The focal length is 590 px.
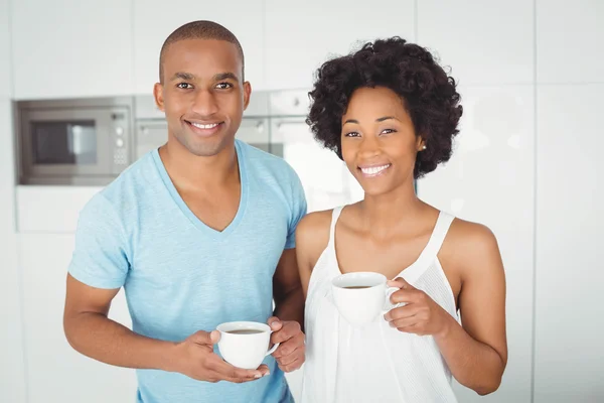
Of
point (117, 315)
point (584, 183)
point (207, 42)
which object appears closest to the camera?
point (207, 42)

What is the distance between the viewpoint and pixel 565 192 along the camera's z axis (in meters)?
2.32

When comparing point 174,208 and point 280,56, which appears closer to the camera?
point 174,208

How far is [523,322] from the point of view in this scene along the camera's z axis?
2354 millimetres

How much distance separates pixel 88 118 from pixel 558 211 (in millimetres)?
2152

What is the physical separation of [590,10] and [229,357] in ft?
6.71

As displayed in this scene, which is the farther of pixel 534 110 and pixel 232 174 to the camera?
pixel 534 110

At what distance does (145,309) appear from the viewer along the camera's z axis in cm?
122

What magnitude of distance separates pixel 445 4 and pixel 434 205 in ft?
2.65

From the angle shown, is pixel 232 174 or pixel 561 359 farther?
pixel 561 359

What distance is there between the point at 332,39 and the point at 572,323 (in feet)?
4.94

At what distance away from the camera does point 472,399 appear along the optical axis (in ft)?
7.82

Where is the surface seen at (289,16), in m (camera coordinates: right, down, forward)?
(-0.05, -0.79, 2.51)

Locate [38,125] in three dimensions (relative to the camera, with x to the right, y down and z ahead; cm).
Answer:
(-131, -38, 292)

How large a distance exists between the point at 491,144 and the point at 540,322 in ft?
2.42

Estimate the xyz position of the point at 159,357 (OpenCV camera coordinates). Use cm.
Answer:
(-26, 28, 106)

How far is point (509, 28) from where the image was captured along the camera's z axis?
231 centimetres

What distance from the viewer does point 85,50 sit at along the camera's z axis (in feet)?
9.07

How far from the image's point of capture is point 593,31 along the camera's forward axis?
2.27 meters

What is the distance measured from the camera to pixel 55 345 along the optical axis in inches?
113

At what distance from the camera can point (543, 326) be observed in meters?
2.34

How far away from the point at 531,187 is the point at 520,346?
63cm

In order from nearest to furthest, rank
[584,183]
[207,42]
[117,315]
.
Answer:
[207,42], [584,183], [117,315]
